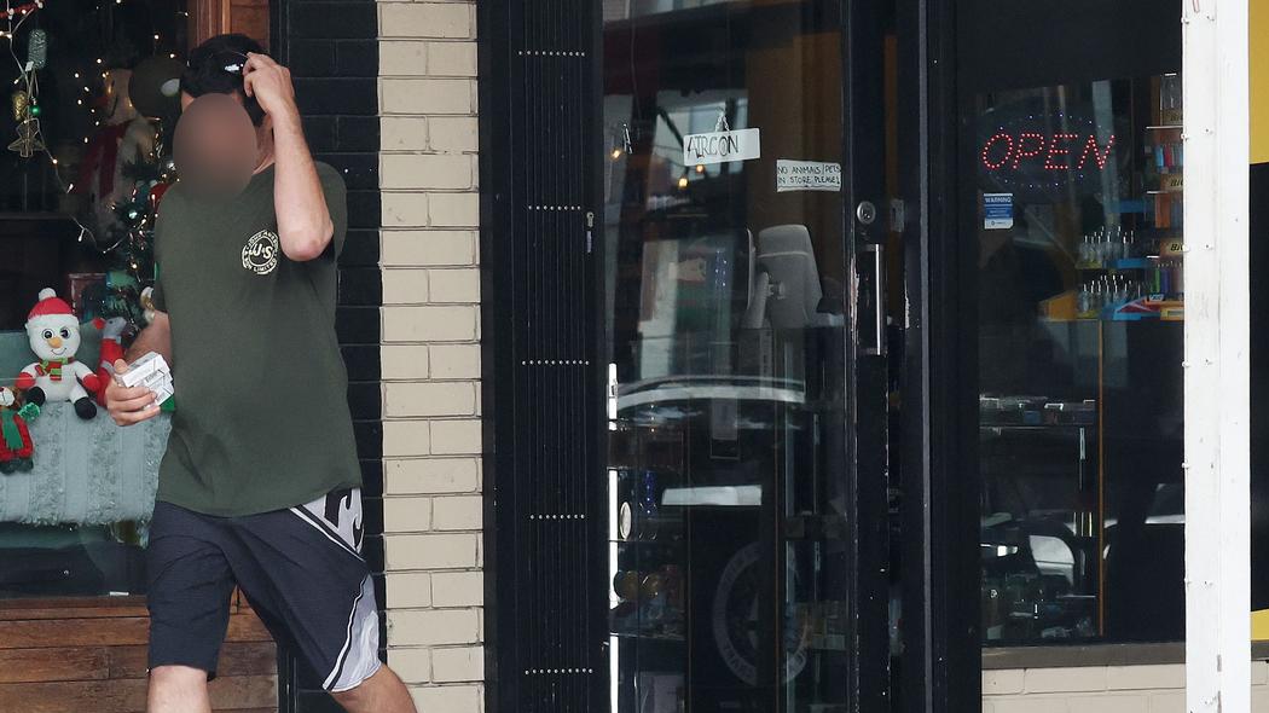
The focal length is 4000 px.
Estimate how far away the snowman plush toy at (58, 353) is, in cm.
1065.6
